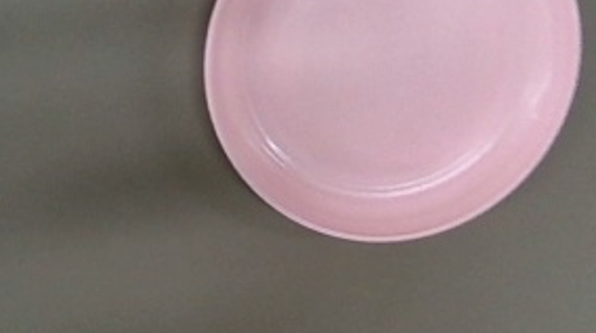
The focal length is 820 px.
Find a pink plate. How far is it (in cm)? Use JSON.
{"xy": [391, 65], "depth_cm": 43.7}
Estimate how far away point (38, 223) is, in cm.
44.2
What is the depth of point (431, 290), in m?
0.482
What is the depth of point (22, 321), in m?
0.456
